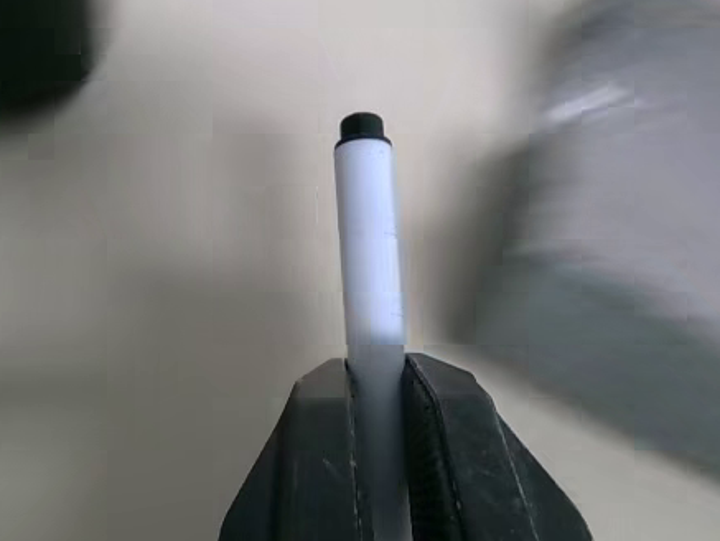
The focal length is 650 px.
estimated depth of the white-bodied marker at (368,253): 9.7 cm
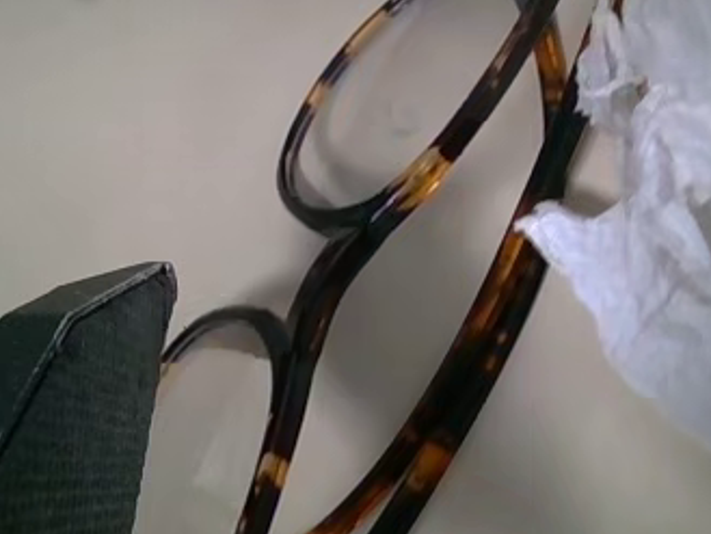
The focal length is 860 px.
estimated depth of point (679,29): 9.8 cm
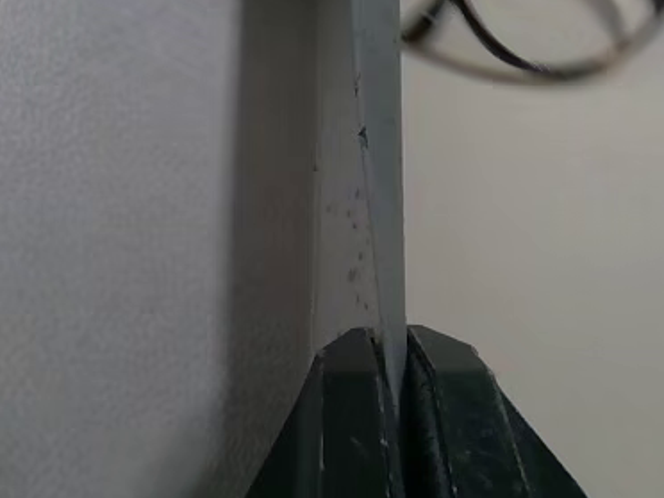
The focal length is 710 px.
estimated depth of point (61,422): 9.1 cm
